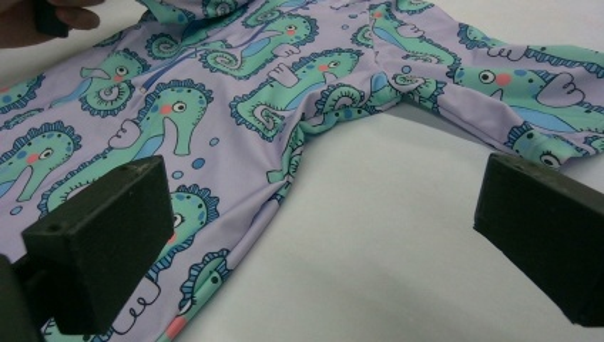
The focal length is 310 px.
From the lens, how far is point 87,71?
0.28m

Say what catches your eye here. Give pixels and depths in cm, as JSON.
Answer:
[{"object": "romper", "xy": [214, 86], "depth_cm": 21.3}]

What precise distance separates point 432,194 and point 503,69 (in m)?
0.11

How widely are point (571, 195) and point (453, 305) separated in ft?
0.24

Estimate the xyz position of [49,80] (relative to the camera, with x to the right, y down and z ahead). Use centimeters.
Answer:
(-22.0, -7.9, 26.8)

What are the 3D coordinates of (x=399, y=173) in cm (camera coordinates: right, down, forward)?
(5.3, 0.1, 16.8)

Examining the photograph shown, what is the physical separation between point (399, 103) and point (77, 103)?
22.6 centimetres

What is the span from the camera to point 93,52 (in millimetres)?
295

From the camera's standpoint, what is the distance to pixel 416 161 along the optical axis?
0.17 metres

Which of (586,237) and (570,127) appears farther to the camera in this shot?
(570,127)

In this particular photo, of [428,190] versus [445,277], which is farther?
[428,190]

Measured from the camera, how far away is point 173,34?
306 millimetres

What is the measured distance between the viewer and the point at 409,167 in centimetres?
17.0

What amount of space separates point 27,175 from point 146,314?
14.2cm

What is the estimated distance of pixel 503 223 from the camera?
81mm

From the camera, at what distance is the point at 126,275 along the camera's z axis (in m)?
0.07

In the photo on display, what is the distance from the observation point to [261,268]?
0.14 metres

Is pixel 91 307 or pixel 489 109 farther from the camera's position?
pixel 489 109
